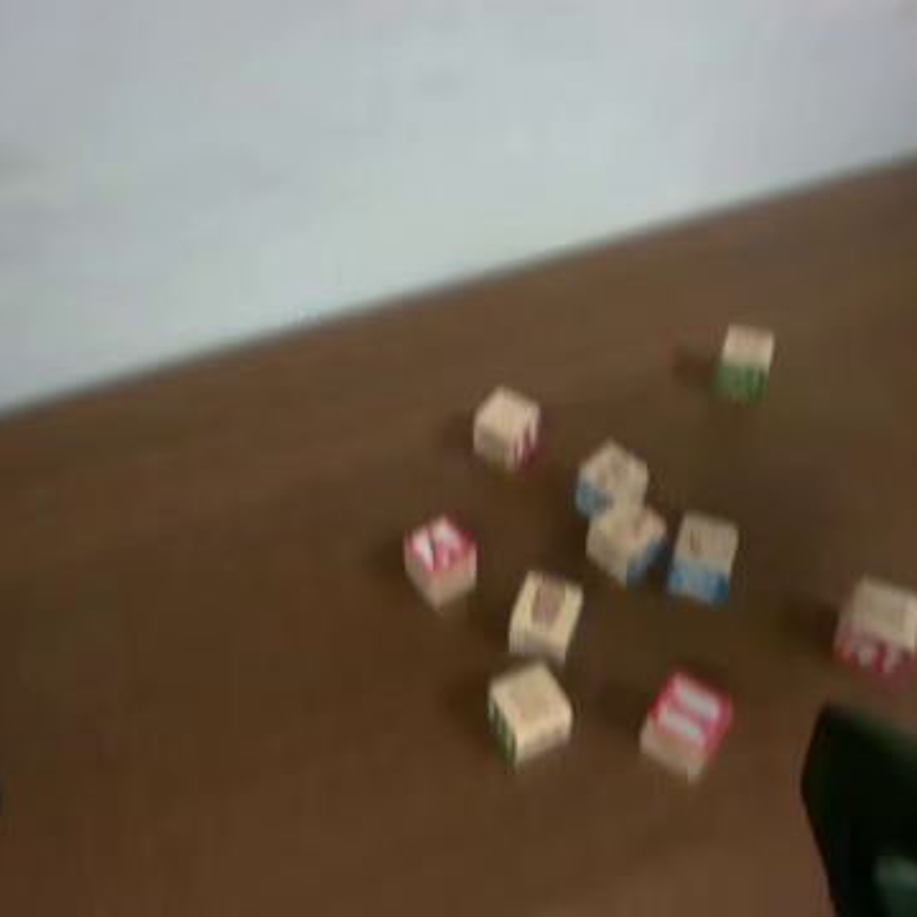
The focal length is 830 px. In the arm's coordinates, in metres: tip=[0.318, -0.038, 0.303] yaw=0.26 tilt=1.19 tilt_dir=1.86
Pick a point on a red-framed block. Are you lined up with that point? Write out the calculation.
Red-framed block: pixel (683, 727)
Where the gripper would land if lowered vertically: below the picture
Error right in the picture ≈ 0.110 m
Error up in the picture ≈ 0.127 m
Picture right, in the arm's axes = (cos(yaw), sin(yaw)) = (cos(0.26), sin(0.26)) = (0.966, 0.257)
Picture up, in the arm's axes = (-sin(yaw), cos(yaw)) = (-0.257, 0.966)
Move = error right · picture right + error up · picture up = 0.110 · (0.966, 0.257) + 0.127 · (-0.257, 0.966) = (0.074, 0.151) m
New position = tip + move = (0.318, -0.038) + (0.074, 0.151) = (0.392, 0.113) m
Length of the move = √(0.074² + 0.151²) = 0.168 m
Lined up (within 0.02 m)? 0.168 ≥ 0.02, so no
